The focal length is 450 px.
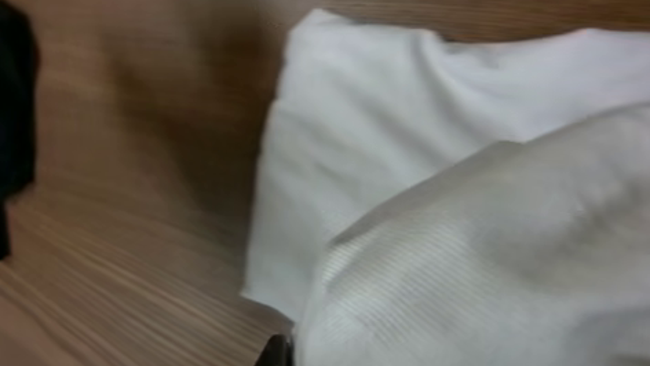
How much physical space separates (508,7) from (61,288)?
425mm

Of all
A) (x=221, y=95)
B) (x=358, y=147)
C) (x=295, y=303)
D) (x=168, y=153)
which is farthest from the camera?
(x=168, y=153)

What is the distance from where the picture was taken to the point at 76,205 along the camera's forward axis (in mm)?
385

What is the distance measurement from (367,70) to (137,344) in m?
0.288

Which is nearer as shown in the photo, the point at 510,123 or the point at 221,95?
the point at 510,123

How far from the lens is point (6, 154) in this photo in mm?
403

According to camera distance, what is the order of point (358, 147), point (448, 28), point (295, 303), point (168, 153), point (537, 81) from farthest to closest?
point (168, 153), point (295, 303), point (358, 147), point (448, 28), point (537, 81)

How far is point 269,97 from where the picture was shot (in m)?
0.285

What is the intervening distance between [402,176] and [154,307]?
0.758 ft

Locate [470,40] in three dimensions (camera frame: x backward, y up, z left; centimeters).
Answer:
(-22.8, 7.2, -7.3)

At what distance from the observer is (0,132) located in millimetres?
398

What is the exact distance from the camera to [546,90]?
8.24 inches

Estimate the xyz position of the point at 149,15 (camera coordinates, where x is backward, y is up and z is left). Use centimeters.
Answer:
(-32.8, 12.3, 12.9)

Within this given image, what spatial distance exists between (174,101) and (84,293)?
0.201 metres

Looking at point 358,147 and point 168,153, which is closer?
point 358,147

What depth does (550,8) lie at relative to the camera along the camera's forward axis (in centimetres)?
21.0

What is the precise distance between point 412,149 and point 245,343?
0.590 feet

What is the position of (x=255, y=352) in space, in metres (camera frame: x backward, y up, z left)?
(-0.306, -0.118, 0.048)

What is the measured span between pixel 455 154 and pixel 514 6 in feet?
0.249

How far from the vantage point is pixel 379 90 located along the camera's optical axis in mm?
248

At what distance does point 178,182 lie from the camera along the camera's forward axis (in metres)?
0.327

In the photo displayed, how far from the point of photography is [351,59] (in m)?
0.255

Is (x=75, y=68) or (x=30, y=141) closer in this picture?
(x=75, y=68)
